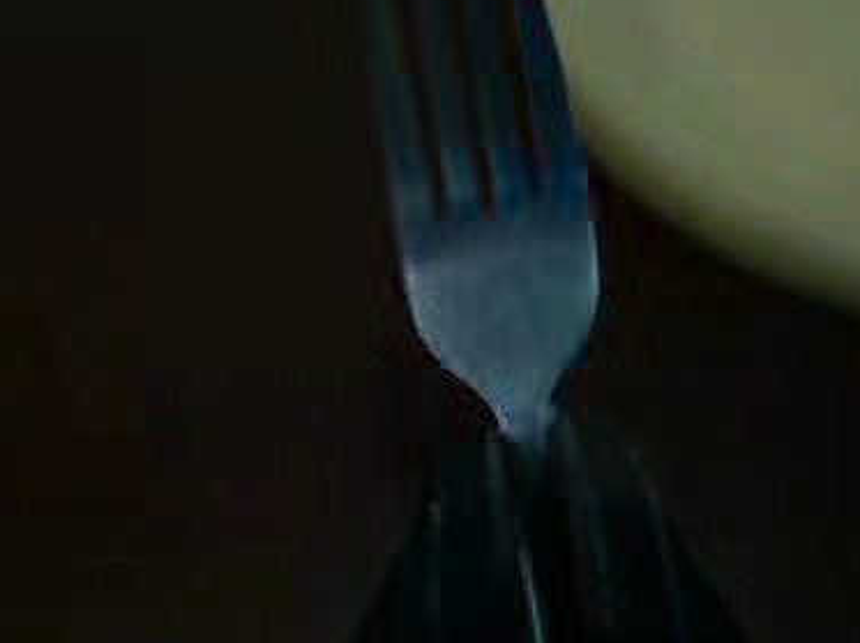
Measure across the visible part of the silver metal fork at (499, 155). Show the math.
Physical span: about 2.5 cm
Endpoints: (388, 175), (579, 142)
Apparent span = sqrt((579 - 388)^2 + (175 - 142)^2) = 194 px
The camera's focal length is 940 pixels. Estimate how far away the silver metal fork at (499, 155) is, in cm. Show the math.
Depth = focal length * physical span / apparent span = 940 * 2.5 / 194 = 12.1 cm
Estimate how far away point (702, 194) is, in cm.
18.6
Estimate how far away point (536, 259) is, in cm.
11.3
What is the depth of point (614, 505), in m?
0.082
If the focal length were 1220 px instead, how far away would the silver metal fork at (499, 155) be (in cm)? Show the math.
Depth = focal length * physical span / apparent span = 1220 * 2.5 / 194 = 15.7 cm
